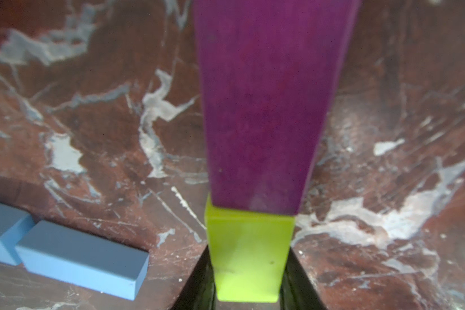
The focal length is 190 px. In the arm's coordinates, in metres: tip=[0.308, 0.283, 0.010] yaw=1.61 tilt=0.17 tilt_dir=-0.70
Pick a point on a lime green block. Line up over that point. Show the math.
Lime green block: at (246, 251)
Spot straight below the gripper: (248, 250)
Offset right in the picture ≈ 0.001 m
Offset up in the picture ≈ 0.024 m
Picture right, in the arm's axes = (cos(yaw), sin(yaw)) = (cos(1.61), sin(1.61)) = (-0.039, 0.999)
Picture up, in the arm's axes = (-sin(yaw), cos(yaw)) = (-0.999, -0.039)
Move = offset right × picture right + offset up × picture up = 0.001 × (-0.039, 0.999) + 0.024 × (-0.999, -0.039) = (-0.024, 0.000) m
New position = tip + move = (0.308, 0.283) + (-0.024, 0.000) = (0.284, 0.283) m
Length of the move = √((-0.024)² + 0.000²) = 0.024 m
Lined up already (within 0.02 m)? 0.024 ≥ 0.02, so no
